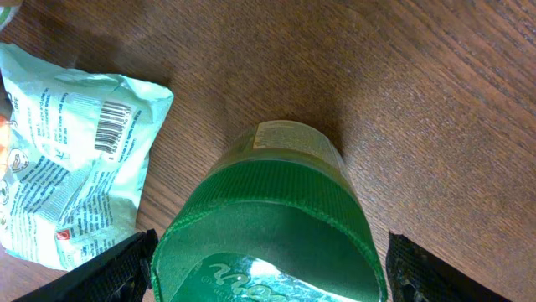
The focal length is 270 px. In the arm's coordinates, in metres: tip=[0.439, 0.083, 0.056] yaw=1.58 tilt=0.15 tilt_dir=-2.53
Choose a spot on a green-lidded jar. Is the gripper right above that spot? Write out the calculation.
Green-lidded jar: at (266, 240)
Where the gripper would land: (265, 250)
Offset right in the image ≈ 0.002 m
Offset up in the image ≈ 0.018 m
Image right, in the arm's axes = (cos(yaw), sin(yaw)) = (cos(1.58), sin(1.58)) = (-0.009, 1.000)
Image up, in the arm's axes = (-sin(yaw), cos(yaw)) = (-1.000, -0.009)
Move = offset right * image right + offset up * image up = 0.002 * (-0.009, 1.000) + 0.018 * (-1.000, -0.009) = (-0.018, 0.002) m
Target = tip + move = (0.439, 0.083) + (-0.018, 0.002) = (0.421, 0.085) m
Distance to move = sqrt((-0.018)^2 + 0.002^2) = 0.018 m
Lined up (within 0.02 m)? 0.018 < 0.02, so yes
